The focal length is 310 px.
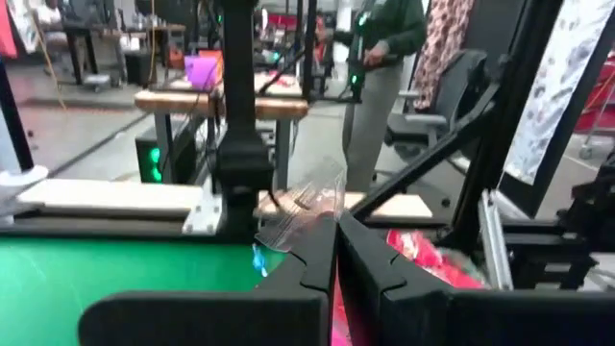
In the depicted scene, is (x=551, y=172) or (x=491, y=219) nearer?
(x=491, y=219)

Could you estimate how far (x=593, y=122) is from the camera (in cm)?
347.6

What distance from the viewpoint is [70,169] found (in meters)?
2.52

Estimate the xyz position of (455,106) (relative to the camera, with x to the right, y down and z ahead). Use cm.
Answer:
(99.9, -47.5, 211.5)

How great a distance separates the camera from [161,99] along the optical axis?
1.46 m

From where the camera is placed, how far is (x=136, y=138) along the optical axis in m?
1.92

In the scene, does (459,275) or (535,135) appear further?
(535,135)

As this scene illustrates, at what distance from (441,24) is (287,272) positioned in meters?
4.29

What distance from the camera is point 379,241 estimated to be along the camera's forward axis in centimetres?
8.2

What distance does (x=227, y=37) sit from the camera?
39.6 centimetres

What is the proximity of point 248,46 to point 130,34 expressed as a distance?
5712mm

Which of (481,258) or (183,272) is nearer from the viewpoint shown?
(183,272)

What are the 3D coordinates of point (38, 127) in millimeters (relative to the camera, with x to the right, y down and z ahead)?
(-2904, -520, 3306)

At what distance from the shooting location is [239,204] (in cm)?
45.9

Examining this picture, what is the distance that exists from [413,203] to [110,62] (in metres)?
6.03

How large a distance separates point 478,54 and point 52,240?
2.34m

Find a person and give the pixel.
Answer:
[379, 58]

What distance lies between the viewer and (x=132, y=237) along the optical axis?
46.4cm
